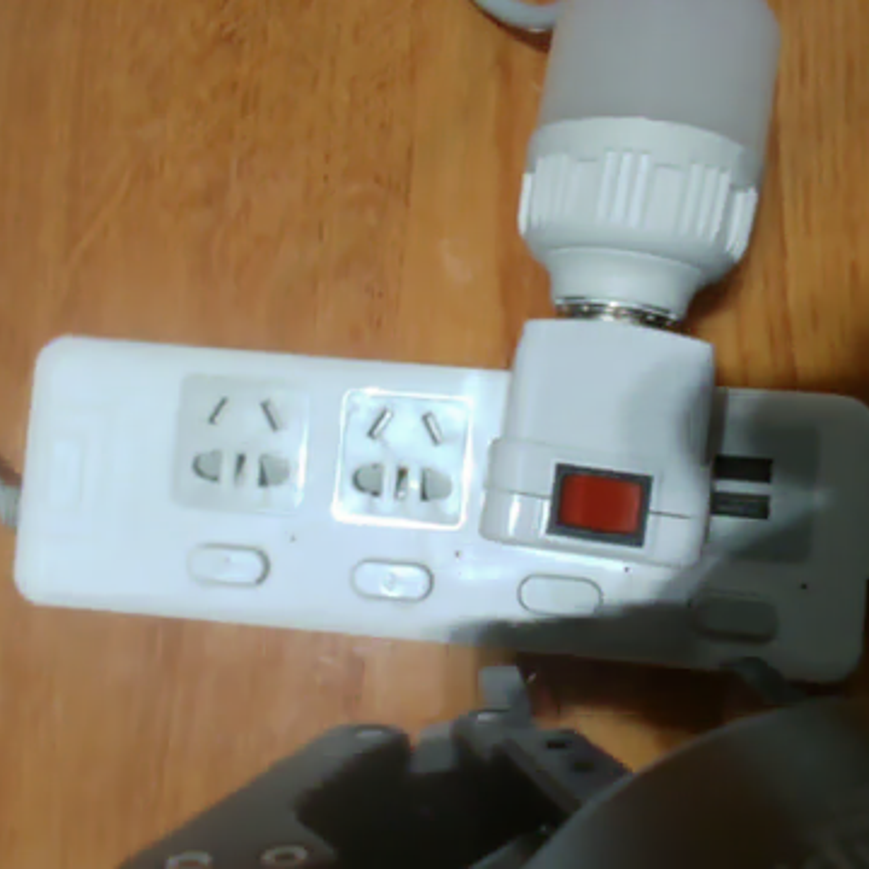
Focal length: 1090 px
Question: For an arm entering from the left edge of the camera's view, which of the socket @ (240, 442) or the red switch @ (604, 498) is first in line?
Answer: the socket

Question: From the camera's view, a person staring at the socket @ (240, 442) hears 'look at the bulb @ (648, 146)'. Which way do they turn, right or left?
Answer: right

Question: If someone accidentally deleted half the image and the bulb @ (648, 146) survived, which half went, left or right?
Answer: left

